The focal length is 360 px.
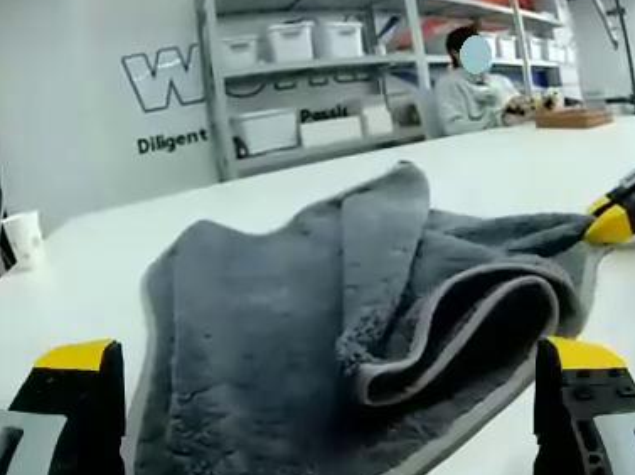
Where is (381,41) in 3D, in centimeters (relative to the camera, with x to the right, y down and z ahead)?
(58.2, -176.7, 285.8)

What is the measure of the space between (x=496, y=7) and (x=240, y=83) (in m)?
2.640

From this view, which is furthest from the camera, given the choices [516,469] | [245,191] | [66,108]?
[66,108]

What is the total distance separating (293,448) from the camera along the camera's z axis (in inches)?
5.27

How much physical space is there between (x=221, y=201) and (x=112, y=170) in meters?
2.000

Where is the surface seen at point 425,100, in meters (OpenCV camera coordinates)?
(0.570, -0.712, 1.720)

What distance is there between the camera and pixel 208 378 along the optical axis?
0.577 feet

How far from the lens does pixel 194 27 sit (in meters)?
2.237

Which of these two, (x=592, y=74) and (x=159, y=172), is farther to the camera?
(x=592, y=74)

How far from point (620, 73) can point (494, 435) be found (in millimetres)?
6398

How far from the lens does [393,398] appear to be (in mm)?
142

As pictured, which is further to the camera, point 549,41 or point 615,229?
point 549,41

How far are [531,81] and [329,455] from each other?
3950mm

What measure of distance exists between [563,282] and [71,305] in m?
0.422

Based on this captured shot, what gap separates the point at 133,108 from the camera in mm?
2207

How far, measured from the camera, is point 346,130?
2.541m

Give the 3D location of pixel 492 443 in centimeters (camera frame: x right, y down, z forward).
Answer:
(7.1, 9.0, 11.9)

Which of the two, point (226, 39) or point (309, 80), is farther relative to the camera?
point (309, 80)

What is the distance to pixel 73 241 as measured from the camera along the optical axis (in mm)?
576

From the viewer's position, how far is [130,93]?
2.167 metres

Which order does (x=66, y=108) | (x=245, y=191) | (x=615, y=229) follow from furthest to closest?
(x=66, y=108) > (x=245, y=191) > (x=615, y=229)

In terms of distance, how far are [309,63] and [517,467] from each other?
7.418ft

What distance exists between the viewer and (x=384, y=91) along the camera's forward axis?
297.0 cm
